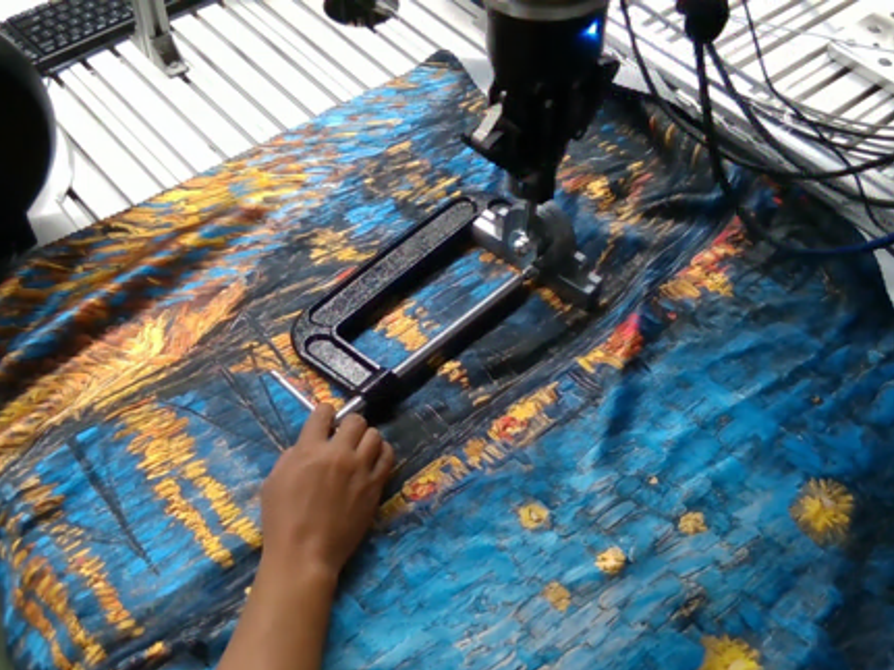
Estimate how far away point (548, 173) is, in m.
0.693
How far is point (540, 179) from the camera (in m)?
0.684
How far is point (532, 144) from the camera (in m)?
0.649
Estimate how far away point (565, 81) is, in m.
0.628
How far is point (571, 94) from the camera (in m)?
0.631
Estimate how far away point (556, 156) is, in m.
0.683
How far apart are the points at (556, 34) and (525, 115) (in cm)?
7.0
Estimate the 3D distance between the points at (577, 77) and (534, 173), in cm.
7.8
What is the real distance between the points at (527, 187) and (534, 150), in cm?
3.8
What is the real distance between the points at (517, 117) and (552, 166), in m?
0.071
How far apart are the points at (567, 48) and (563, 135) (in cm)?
9.8
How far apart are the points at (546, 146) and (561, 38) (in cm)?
11.9
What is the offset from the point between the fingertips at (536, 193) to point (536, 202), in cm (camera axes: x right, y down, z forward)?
-0.1, 0.9, -1.3
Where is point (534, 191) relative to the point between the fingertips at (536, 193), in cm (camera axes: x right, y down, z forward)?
-0.3, 0.2, -1.9
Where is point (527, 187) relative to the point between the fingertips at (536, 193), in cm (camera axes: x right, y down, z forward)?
-0.8, 0.0, -2.4
